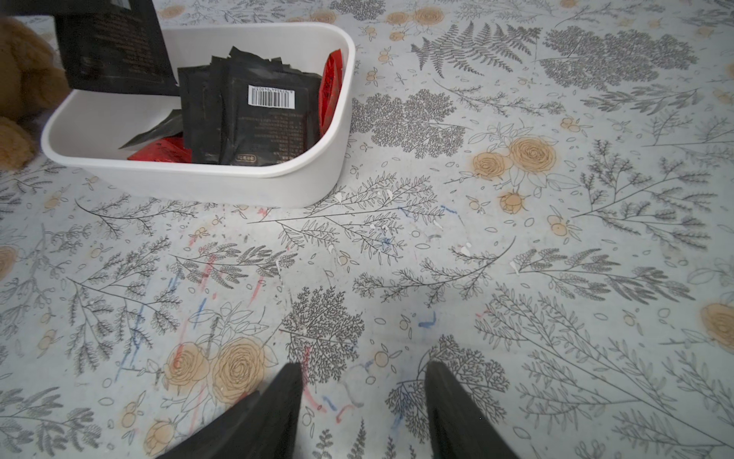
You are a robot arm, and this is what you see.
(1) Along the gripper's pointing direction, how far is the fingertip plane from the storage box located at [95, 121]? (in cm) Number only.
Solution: 18.7
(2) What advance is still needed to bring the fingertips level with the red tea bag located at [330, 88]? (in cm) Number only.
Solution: 18.4
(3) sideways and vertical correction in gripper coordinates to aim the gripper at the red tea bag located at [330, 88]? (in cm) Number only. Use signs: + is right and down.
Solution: [-3.1, -9.0]
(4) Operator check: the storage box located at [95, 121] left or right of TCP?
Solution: left
